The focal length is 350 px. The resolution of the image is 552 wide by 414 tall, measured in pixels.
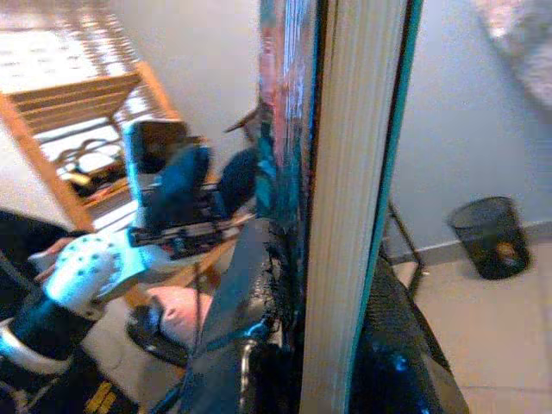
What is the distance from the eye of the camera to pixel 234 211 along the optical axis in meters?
0.278

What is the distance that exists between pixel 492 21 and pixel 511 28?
0.055 metres

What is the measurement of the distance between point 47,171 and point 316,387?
3.845ft

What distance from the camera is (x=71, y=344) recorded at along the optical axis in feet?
0.999

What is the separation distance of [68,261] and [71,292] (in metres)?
0.026

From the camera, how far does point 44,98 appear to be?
1.178m

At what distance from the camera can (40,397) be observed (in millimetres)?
312

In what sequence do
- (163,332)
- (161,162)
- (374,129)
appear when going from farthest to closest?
(163,332), (161,162), (374,129)

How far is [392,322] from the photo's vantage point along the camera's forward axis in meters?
0.061

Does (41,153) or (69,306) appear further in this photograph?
(41,153)

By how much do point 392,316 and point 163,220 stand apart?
205mm

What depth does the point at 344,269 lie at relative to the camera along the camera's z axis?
5.6cm

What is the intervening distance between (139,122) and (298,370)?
23.8cm

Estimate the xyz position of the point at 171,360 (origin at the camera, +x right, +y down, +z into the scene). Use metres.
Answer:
(-0.254, 0.392, 0.853)

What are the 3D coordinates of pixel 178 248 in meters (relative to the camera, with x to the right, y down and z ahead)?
(-0.073, 0.037, 0.267)

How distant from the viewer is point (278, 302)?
6.1 centimetres

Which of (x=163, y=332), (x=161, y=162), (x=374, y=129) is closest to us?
(x=374, y=129)

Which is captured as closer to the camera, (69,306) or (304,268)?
(304,268)

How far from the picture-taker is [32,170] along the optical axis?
100.3 centimetres

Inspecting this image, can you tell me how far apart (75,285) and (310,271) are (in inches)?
11.73

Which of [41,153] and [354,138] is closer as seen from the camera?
[354,138]

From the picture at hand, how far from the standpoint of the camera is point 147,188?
0.841 ft

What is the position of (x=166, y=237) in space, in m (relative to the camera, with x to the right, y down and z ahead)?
(-0.080, 0.027, 0.258)
